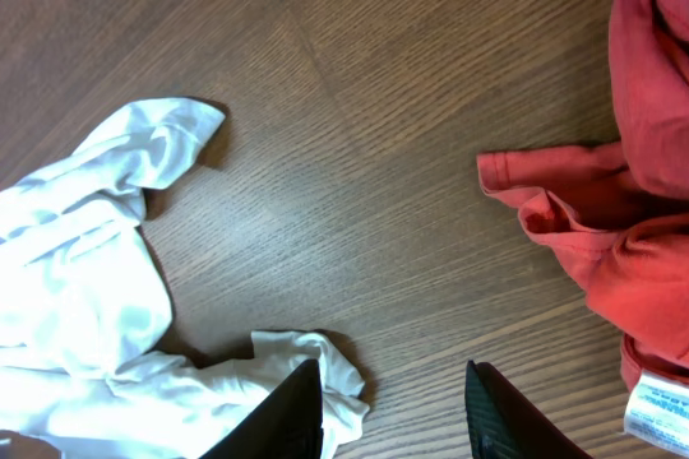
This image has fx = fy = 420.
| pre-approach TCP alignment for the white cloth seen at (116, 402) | 10 in to the left, then 8 in down |
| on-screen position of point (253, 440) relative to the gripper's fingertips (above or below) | below |
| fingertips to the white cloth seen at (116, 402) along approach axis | 7 in |
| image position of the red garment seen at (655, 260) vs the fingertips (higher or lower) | higher |
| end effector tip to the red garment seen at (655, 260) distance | 5 in |
